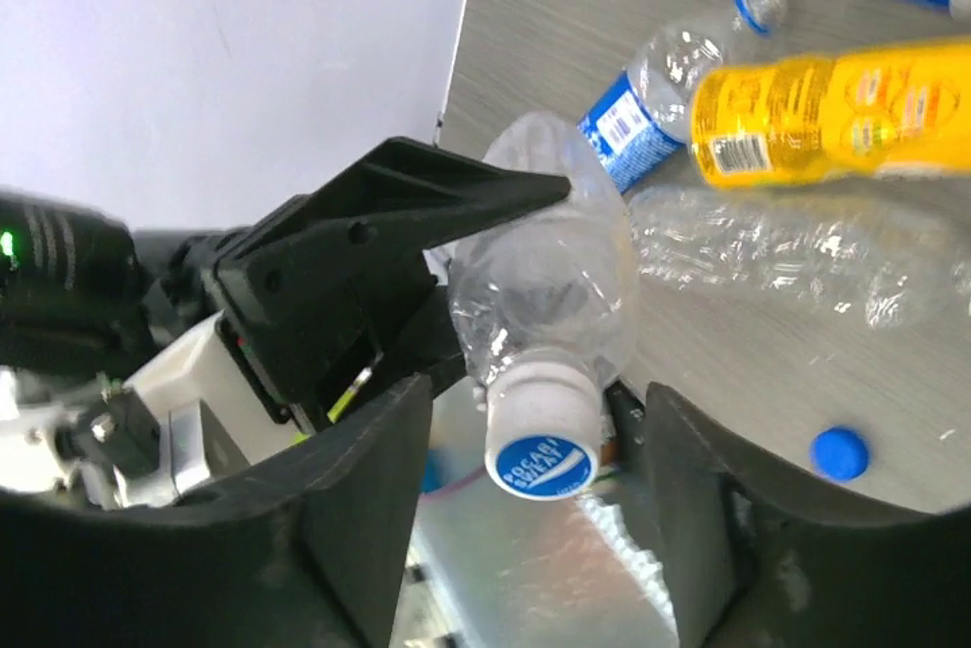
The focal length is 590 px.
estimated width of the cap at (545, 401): 28 mm
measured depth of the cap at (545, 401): 144 mm
